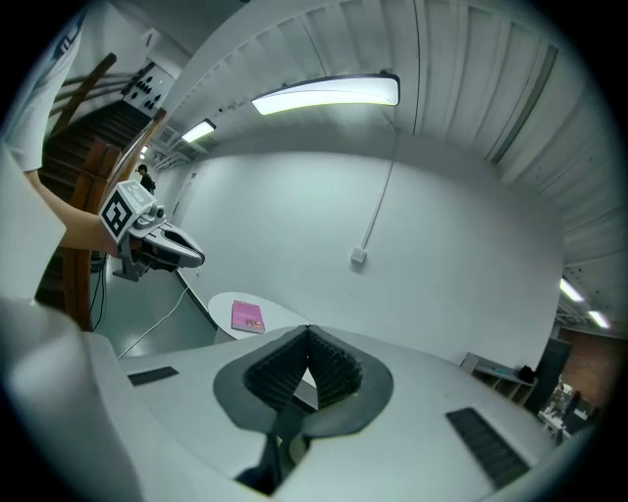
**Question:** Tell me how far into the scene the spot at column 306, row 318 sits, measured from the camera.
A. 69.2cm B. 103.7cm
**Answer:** B

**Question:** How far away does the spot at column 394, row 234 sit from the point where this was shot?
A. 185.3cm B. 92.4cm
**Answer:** B

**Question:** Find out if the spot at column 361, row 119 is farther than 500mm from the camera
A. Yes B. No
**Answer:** A

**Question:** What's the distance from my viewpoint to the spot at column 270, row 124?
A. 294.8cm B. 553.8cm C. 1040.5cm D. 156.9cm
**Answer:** D

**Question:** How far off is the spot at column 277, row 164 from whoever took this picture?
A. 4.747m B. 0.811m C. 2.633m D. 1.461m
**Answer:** D

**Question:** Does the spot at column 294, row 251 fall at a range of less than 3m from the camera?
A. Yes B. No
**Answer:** A

